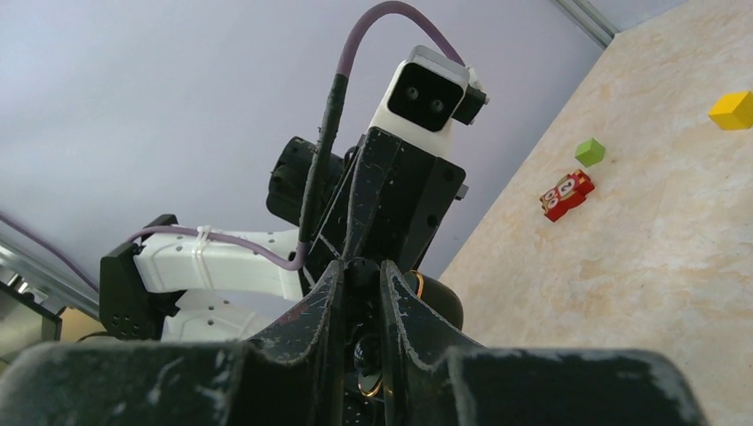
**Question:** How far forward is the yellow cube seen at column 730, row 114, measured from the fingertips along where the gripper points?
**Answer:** 8.7in

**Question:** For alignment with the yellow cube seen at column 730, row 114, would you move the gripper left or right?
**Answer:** right

